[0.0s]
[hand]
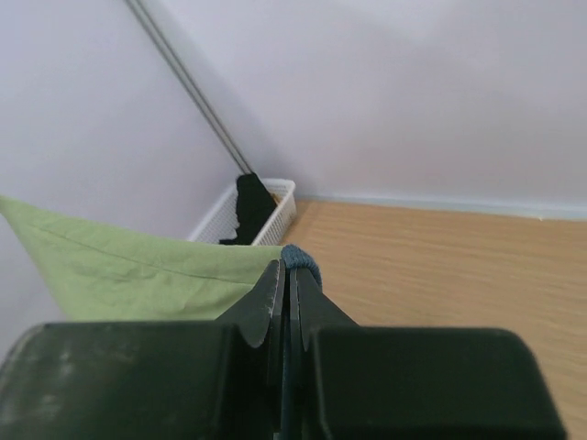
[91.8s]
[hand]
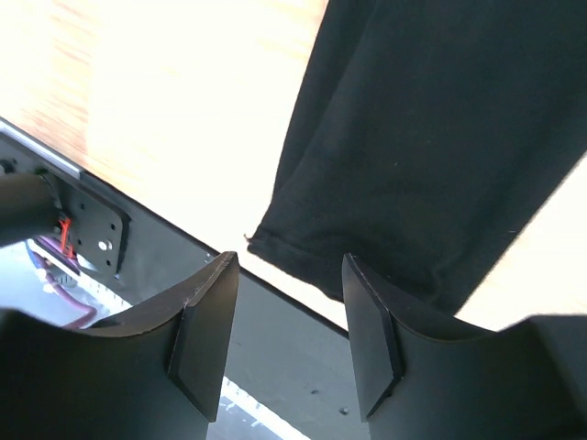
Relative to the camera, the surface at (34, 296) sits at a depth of 42.0 centimetres.
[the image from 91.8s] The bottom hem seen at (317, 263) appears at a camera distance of 24.5 centimetres.
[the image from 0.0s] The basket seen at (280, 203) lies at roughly 96.8 centimetres from the camera.
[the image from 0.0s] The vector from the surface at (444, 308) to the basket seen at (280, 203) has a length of 48.0 centimetres.
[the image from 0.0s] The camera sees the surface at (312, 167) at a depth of 101.7 centimetres.
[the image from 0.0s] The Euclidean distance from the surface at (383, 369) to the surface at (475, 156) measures 80.1 centimetres.
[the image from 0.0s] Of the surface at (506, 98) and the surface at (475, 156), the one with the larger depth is the surface at (475, 156).
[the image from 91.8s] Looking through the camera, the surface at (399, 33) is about 17.9 centimetres away.
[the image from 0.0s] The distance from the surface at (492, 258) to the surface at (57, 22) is 101.1 centimetres.
